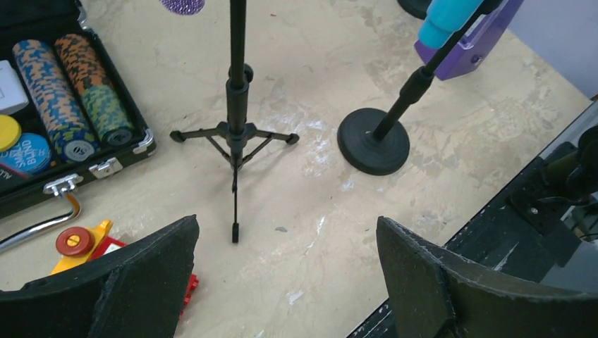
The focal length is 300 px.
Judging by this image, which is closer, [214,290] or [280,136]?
[214,290]

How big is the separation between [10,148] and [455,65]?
2.090 feet

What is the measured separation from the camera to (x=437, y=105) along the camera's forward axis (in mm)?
515

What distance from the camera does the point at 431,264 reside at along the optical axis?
0.288ft

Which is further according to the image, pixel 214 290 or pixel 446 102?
pixel 446 102

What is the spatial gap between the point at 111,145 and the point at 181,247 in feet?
0.98

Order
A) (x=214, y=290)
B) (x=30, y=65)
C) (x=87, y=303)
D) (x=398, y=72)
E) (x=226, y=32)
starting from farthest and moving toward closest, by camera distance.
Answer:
(x=398, y=72) > (x=226, y=32) > (x=30, y=65) > (x=214, y=290) > (x=87, y=303)

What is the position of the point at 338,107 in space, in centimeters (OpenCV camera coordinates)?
(5.4, -10.0, 47.2)

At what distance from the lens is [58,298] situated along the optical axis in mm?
60

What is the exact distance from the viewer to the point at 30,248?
0.31 meters

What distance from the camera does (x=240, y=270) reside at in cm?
34.4

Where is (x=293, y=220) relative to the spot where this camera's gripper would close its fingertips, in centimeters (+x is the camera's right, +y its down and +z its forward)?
(-0.5, 3.7, 23.3)

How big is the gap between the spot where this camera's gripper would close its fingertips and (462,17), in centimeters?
20.7

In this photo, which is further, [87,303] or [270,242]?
[270,242]

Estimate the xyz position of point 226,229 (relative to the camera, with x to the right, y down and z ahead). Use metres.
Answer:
(-0.092, 0.069, 0.361)

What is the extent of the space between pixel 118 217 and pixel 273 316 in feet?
0.69

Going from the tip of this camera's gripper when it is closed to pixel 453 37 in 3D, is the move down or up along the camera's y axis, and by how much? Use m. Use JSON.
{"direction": "up", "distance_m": 0.146}

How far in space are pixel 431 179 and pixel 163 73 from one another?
423 millimetres

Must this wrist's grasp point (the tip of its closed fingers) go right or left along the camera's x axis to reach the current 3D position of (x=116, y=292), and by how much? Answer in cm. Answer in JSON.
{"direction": "left", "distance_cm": 4.1}

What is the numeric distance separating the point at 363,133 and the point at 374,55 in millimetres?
184

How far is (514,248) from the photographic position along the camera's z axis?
1.363 ft

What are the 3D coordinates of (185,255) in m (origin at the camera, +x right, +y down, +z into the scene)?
(-0.050, 0.036, 0.128)

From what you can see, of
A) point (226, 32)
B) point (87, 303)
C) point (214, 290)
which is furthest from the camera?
point (226, 32)

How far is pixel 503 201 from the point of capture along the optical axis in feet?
1.48

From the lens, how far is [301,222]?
38.2cm

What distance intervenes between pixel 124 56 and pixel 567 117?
77.6 cm

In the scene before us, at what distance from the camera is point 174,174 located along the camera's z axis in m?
0.38
